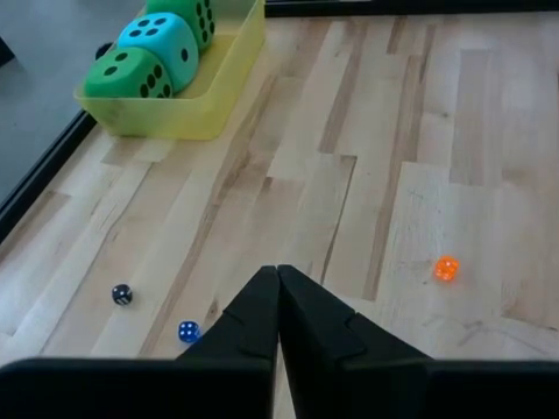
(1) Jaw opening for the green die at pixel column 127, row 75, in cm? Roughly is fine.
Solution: Approx. 9 cm.
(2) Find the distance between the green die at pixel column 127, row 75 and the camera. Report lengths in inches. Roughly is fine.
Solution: Approx. 17 in.
